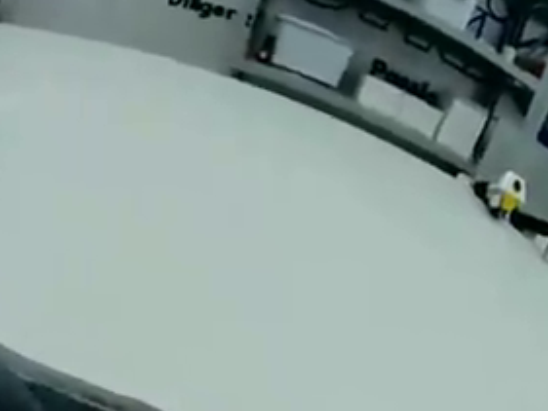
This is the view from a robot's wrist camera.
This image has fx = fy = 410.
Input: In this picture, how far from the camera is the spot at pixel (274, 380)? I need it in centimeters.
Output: 15.7cm
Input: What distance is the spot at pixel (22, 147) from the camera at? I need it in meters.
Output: 0.252m
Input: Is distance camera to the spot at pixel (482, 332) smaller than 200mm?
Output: no
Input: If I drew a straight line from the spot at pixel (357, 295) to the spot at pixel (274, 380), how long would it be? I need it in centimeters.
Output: 10.4cm
